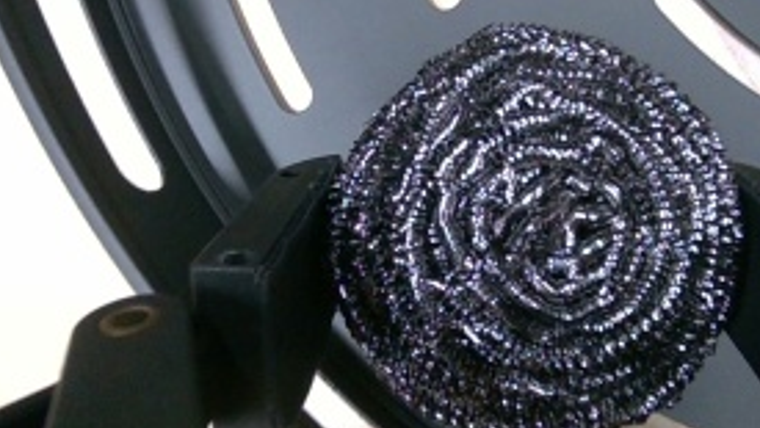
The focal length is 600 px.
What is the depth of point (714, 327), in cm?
7.3
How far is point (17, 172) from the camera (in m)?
0.144
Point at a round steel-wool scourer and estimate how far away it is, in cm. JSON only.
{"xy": [534, 244], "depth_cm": 6.9}
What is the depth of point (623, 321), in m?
0.070
